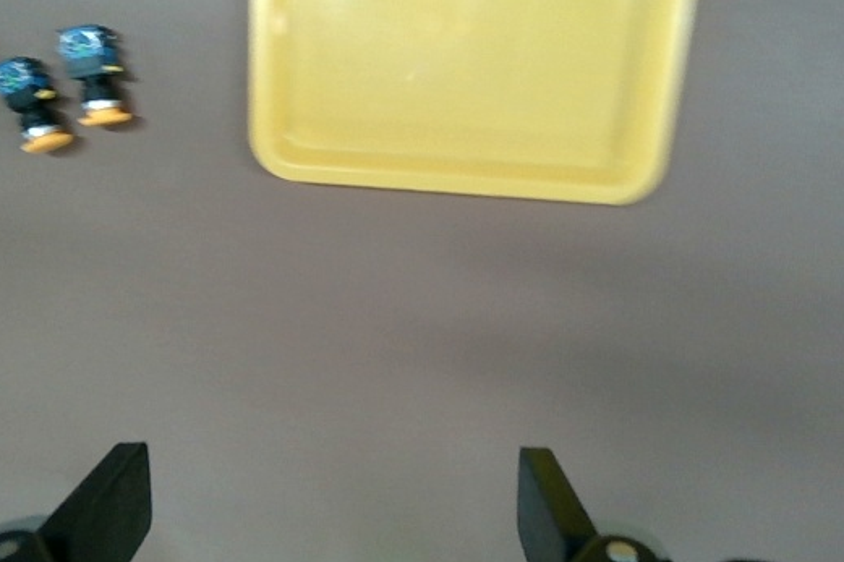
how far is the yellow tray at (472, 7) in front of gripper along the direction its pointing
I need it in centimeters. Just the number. 36.2
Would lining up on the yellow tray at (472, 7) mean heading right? Yes.
